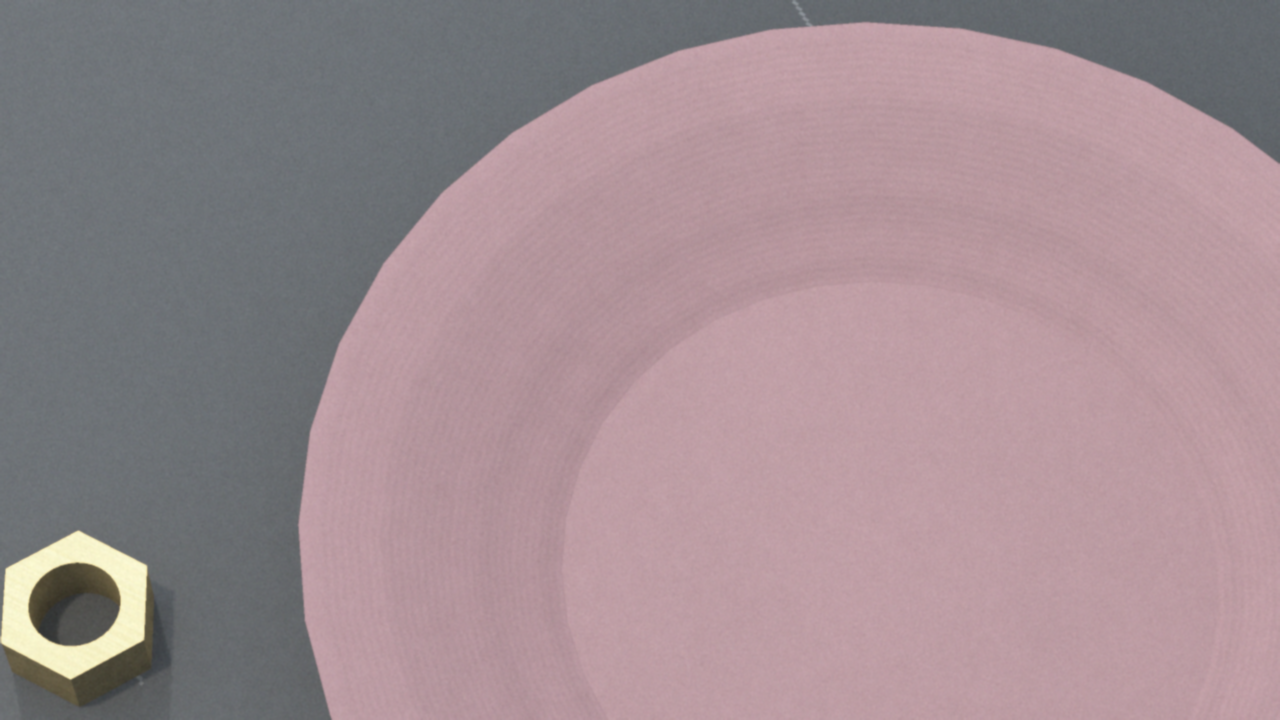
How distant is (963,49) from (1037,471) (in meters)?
0.065

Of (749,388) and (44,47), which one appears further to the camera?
(44,47)

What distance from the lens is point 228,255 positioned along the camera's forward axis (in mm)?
477

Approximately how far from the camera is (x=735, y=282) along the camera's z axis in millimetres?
471

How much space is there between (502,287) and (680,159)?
3.4cm

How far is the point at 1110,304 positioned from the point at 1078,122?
0.090ft

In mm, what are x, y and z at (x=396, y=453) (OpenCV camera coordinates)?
(-34, 13, 445)

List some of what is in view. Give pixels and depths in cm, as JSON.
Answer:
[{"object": "nut", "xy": [65, 579], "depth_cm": 44.5}]

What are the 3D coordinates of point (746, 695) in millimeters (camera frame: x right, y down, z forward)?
(15, 46, 441)

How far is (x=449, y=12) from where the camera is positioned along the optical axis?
50.0cm

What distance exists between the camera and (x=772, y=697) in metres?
0.441

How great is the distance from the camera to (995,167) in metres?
0.474

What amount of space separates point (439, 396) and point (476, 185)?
0.032 m

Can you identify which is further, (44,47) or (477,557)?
(44,47)

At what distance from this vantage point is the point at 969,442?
1.513ft

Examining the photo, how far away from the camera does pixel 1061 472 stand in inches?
18.08

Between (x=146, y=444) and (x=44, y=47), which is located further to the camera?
(x=44, y=47)

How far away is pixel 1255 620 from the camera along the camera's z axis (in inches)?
17.56
